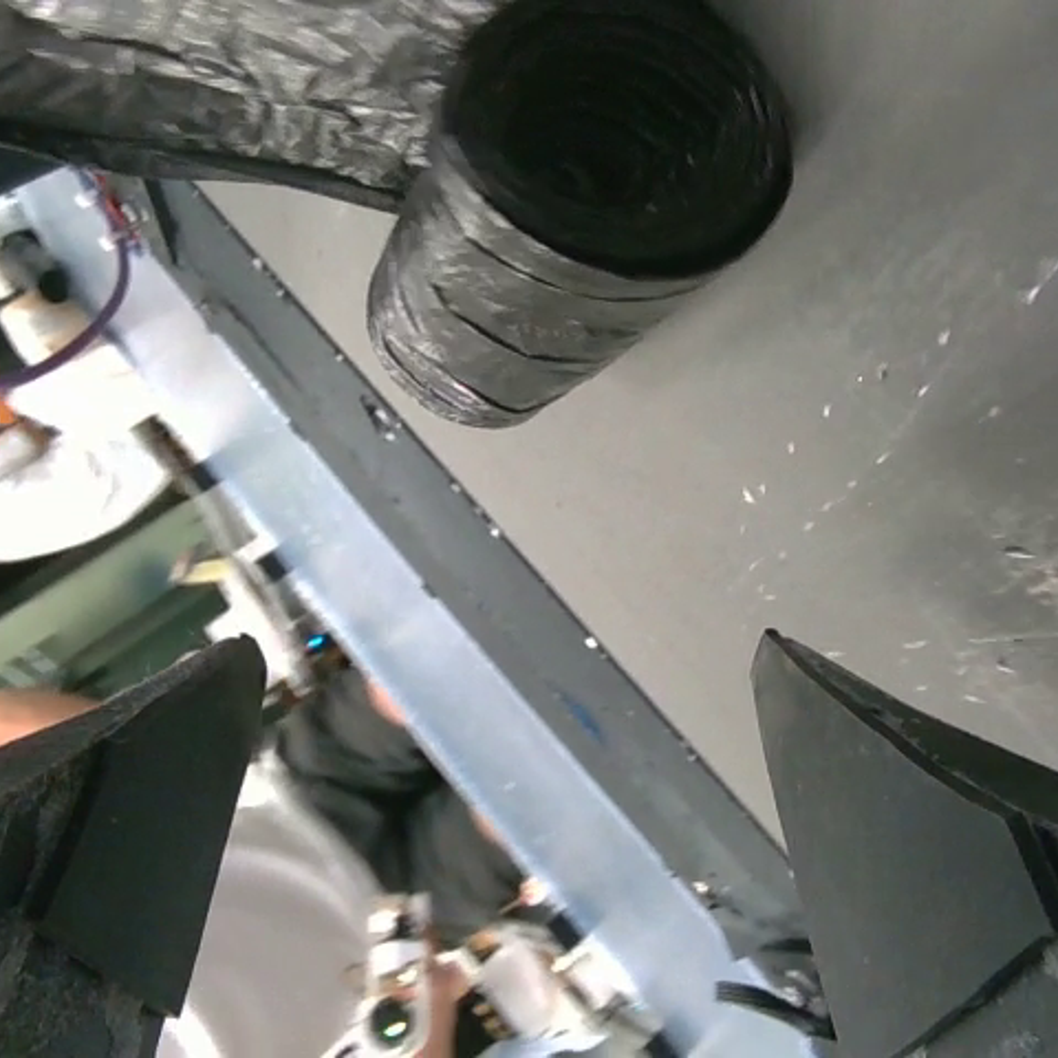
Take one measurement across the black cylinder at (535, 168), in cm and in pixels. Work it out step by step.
Real size ≈ 4.0 cm
Edge pixels: (456, 72), (660, 319)
Size in pixels = sqrt((660 - 456)^2 + (319 - 72)^2) = 320 px
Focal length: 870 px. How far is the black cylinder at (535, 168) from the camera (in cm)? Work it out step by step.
Depth = focal length * real size / size in pixels = 870 * 4.0 / 320 = 10.9 cm
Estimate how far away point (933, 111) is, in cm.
10.1
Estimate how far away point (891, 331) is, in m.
0.12
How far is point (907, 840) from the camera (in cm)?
9.2
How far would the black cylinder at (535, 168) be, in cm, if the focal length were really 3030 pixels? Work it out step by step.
Depth = focal length * real size / size in pixels = 3030 * 4.0 / 320 = 37.9 cm
